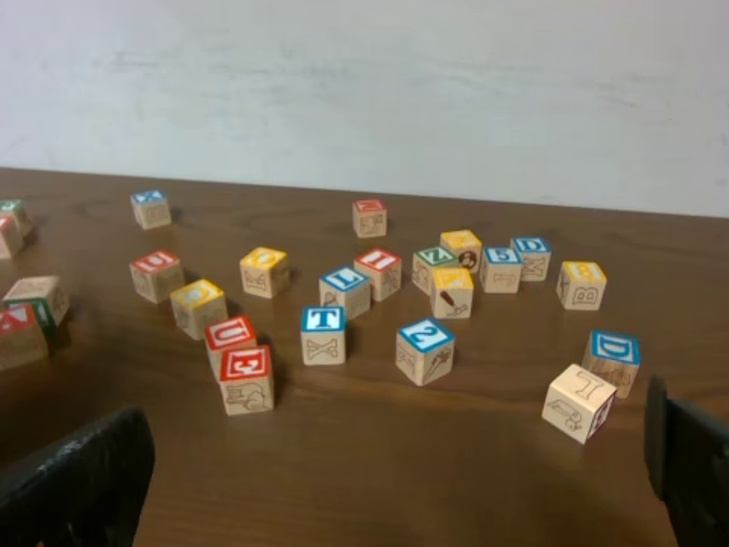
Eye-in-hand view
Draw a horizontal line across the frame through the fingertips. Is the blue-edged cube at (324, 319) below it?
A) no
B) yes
A
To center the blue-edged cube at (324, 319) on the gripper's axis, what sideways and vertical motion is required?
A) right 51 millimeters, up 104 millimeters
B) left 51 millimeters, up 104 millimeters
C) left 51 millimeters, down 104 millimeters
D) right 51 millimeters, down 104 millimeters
C
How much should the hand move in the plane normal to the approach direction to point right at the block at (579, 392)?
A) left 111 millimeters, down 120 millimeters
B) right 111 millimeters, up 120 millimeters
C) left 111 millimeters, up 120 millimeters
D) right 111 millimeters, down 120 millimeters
D
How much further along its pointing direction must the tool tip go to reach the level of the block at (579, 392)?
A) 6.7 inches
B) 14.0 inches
A
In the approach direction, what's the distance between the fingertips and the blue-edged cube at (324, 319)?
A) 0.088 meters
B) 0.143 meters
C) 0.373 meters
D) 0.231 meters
D
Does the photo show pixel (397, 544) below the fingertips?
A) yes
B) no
A
